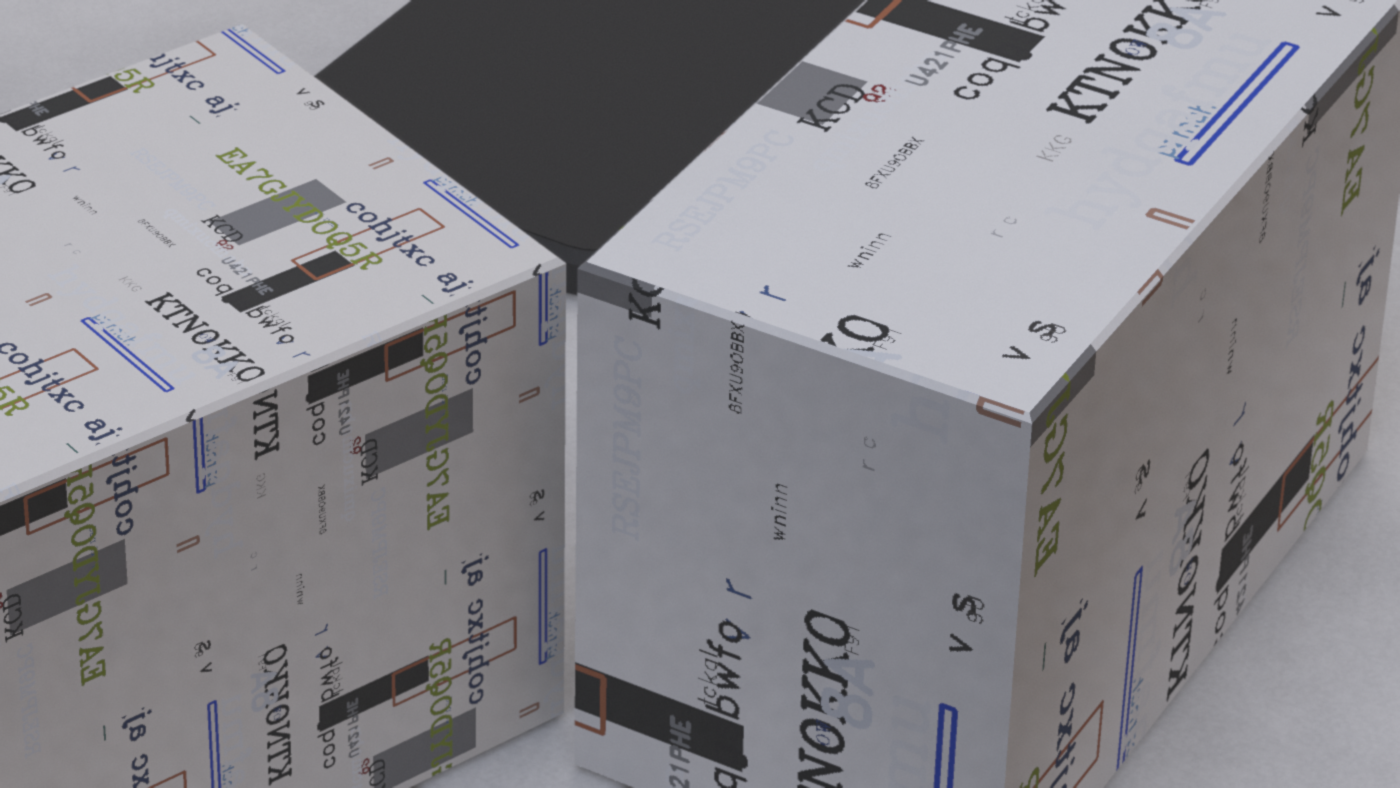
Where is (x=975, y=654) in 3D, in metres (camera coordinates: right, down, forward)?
(0.033, 0.031, 0.568)

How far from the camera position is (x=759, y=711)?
591 mm

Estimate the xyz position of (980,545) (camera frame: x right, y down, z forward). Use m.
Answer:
(0.033, 0.018, 0.558)

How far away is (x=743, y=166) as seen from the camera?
0.586 m

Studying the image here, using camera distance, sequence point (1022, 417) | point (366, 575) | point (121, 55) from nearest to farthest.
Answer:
1. point (1022, 417)
2. point (366, 575)
3. point (121, 55)

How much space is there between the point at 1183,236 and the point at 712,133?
0.525ft

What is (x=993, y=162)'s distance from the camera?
0.588 meters

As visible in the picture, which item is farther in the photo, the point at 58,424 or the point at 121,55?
the point at 121,55

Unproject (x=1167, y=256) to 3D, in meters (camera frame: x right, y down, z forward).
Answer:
(0.056, -0.017, 0.572)

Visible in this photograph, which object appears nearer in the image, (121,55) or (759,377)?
(759,377)

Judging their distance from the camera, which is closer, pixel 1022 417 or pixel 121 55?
pixel 1022 417

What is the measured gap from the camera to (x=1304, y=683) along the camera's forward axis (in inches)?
24.86

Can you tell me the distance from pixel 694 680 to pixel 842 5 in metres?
0.190

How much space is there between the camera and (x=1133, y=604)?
0.599 metres

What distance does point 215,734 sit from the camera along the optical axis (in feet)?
1.906

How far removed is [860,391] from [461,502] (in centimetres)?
6.1

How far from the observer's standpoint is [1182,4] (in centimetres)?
62.0

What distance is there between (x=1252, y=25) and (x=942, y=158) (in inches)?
2.09

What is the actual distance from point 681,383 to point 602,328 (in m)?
0.012

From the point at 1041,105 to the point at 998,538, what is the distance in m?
0.069

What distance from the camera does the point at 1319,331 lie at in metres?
0.634

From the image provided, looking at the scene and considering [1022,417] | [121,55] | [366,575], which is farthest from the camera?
[121,55]

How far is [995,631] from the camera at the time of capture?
1.851 feet
